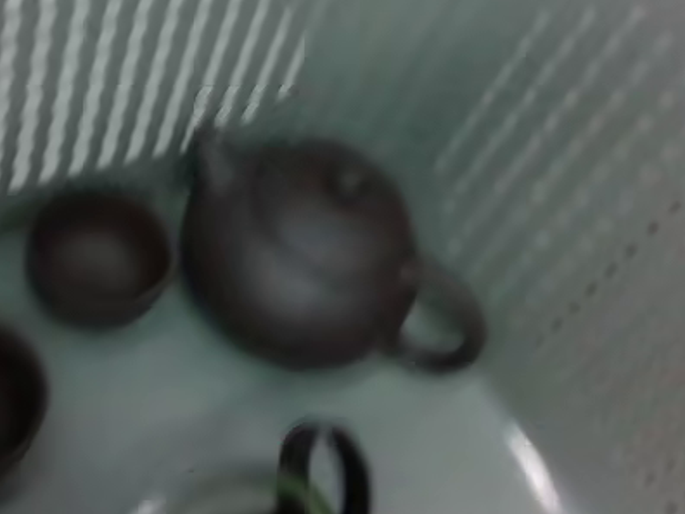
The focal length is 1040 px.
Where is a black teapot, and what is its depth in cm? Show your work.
Location: (303, 262)
Opposite edges: (182, 244), (434, 264)
Size in pixels = √((434 − 182)² + (264 − 244)²) = 253 px
Actual size ≈ 8.4 cm
Depth = focal length × actual size / size in pixels = 1040 × 8.4 / 253 = 34.5 cm
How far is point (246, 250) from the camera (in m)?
0.326
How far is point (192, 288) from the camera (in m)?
0.345
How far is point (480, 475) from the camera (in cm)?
34.4
